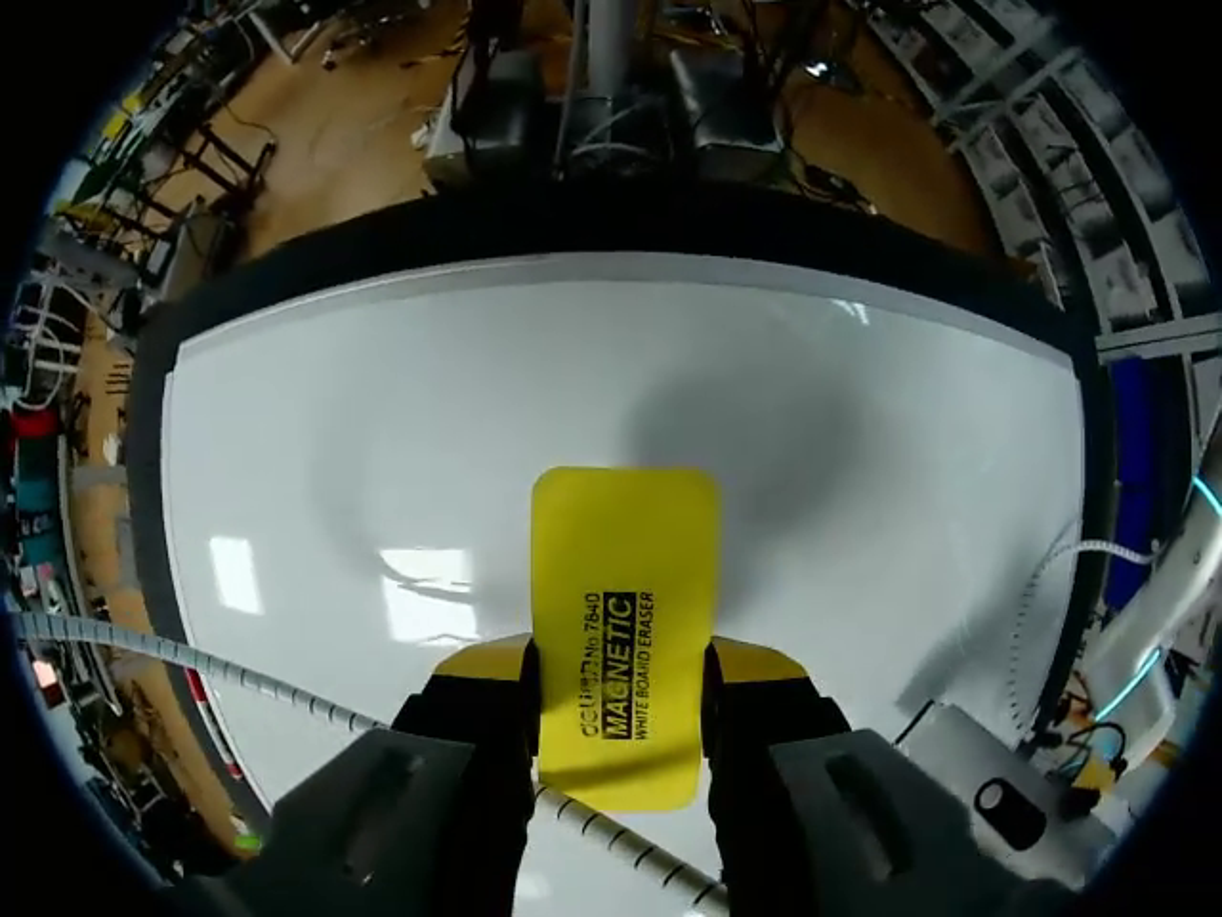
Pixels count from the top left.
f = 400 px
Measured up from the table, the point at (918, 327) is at 0.0 centimeters.
